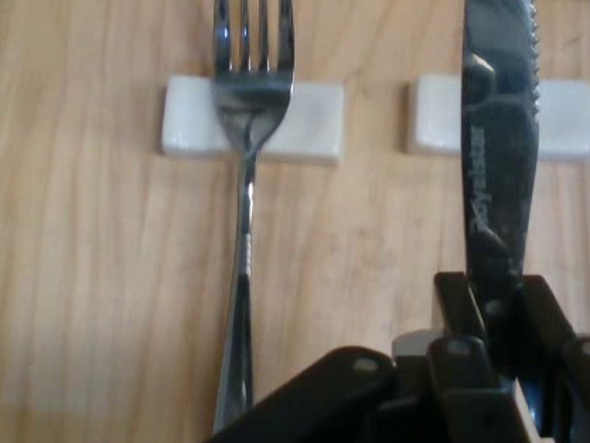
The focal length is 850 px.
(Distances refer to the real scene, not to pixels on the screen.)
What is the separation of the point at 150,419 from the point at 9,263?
86 millimetres

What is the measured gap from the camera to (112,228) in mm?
360

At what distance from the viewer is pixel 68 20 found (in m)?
0.38

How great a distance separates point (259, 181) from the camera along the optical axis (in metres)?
0.36

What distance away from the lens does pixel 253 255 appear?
35.5cm

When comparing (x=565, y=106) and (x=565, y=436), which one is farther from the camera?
(x=565, y=106)

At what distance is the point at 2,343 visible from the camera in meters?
0.35

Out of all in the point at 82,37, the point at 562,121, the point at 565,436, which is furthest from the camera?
the point at 82,37

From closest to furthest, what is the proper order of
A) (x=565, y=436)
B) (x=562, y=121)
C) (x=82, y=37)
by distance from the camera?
1. (x=565, y=436)
2. (x=562, y=121)
3. (x=82, y=37)

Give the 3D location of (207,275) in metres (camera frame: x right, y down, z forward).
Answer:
(-0.036, 0.022, 0.354)

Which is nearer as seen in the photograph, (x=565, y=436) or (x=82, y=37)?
(x=565, y=436)

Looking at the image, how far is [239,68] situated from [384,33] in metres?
0.07

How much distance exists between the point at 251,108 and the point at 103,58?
0.250 ft

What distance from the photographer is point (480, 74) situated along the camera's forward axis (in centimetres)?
16.2

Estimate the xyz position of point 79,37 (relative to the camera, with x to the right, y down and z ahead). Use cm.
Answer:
(-9.3, -8.0, 37.4)

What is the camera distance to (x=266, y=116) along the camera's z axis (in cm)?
34.2

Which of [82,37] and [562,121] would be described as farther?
[82,37]

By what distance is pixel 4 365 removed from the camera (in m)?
0.35

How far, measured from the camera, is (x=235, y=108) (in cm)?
34.2

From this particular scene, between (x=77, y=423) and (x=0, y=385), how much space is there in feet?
0.11

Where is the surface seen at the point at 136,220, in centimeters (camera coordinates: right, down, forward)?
(-6.6, -0.1, 36.0)

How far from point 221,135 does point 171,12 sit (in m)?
0.07
